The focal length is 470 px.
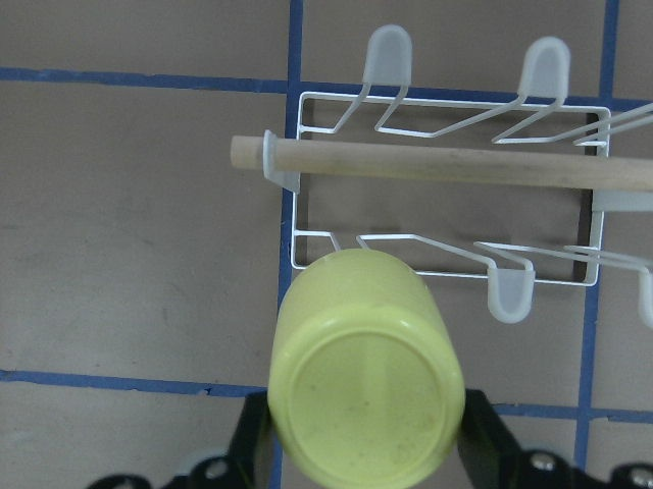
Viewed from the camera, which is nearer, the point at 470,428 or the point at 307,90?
the point at 470,428

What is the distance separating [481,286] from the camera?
1.200 feet

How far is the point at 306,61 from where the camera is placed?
360 mm

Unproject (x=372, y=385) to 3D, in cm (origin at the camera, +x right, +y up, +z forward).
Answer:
(1.2, -3.9, 13.3)

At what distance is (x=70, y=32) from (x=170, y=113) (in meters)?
0.100

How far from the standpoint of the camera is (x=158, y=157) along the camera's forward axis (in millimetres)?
367

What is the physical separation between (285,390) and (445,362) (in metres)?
0.045

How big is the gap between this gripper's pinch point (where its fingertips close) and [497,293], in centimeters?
8.7

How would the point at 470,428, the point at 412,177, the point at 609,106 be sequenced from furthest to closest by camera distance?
the point at 609,106, the point at 412,177, the point at 470,428

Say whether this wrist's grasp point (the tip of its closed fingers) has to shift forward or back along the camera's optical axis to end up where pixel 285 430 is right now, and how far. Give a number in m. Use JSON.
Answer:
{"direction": "back", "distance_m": 0.024}

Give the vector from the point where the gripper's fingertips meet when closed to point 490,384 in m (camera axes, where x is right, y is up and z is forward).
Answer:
(0.114, -0.052, 0.210)

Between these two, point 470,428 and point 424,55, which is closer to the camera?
point 470,428

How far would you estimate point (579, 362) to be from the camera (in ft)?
1.203

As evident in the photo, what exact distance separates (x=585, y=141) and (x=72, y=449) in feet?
1.523

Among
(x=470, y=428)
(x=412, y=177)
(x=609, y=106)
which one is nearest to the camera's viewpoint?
(x=470, y=428)

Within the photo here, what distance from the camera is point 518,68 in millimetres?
355

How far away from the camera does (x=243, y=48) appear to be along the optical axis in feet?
1.183

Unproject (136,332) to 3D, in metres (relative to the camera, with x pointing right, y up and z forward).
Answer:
(-0.152, -0.070, 0.375)

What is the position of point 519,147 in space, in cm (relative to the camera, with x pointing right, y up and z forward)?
(14.4, 7.4, 35.8)

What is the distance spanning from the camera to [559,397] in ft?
1.211

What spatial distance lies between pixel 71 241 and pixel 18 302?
2.59 inches

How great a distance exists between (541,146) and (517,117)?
0.028m

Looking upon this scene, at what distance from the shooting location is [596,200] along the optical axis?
0.352 meters

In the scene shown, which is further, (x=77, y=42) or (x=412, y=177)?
(x=77, y=42)

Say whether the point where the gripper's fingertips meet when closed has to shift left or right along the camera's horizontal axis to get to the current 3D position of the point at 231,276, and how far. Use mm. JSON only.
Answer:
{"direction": "left", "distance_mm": 88}

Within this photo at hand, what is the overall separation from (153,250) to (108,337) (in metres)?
0.079

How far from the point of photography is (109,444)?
38.0cm
